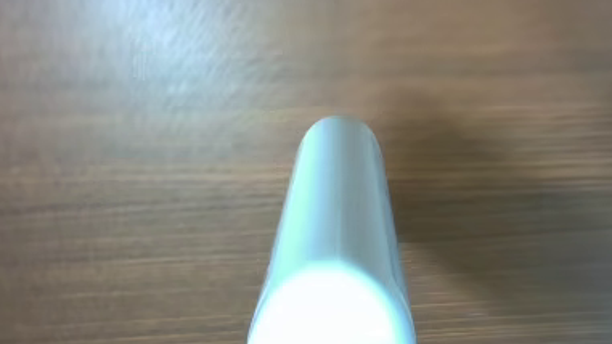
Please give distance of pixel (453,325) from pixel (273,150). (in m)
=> The distance is about 0.116 metres.
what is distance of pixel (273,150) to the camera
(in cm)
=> Pixel (273,150) sits about 22.9 centimetres away.
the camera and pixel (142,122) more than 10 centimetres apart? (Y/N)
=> Y
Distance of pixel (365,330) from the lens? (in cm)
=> 8.1 centimetres or so.
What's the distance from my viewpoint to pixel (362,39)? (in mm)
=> Pixel (362,39) sits about 212 millimetres away.
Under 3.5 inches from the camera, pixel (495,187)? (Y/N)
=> N
